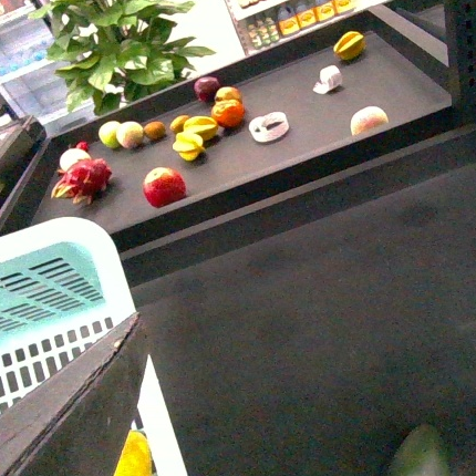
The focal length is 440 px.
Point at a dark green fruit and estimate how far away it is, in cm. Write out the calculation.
Pixel: (417, 461)
Opposite edges: (394, 454), (447, 454)
Span in the image = 447 - 394 = 53 px
Real span ≈ 5.2 cm
Distance from the camera = focal length * real span / span in the image = 440 * 5.2 / 53 = 43.2 cm
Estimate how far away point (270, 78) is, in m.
1.367
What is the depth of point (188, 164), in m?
1.131
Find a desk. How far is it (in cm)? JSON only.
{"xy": [368, 240], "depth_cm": 73.0}
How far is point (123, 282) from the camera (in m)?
0.302
